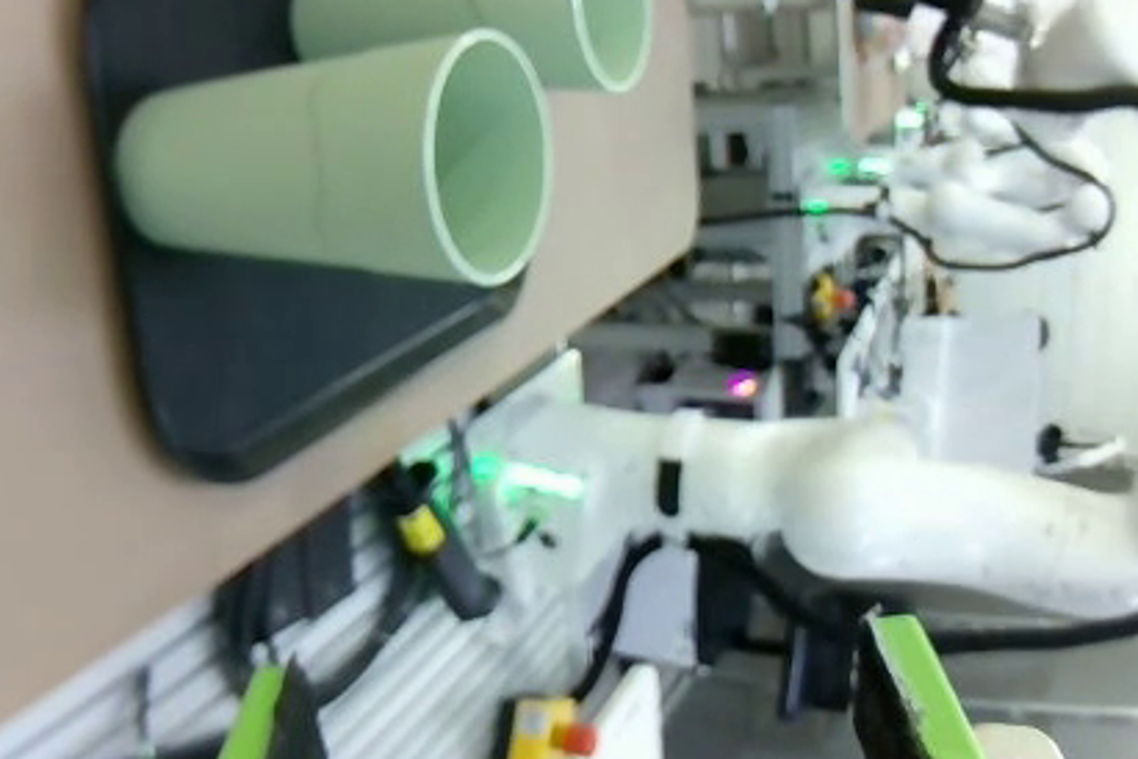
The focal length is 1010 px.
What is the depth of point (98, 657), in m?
0.381
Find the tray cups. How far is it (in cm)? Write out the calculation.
Location: (336, 159)
Opposite edges: (333, 59), (333, 264)
Size in pixels = 264 - 59 = 205 px
Physical size ~ 7.1 cm
Depth = focal length * physical size / size in pixels = 1010 * 7.1 / 205 = 35.0 cm
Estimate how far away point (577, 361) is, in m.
1.098
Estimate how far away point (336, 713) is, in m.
0.768
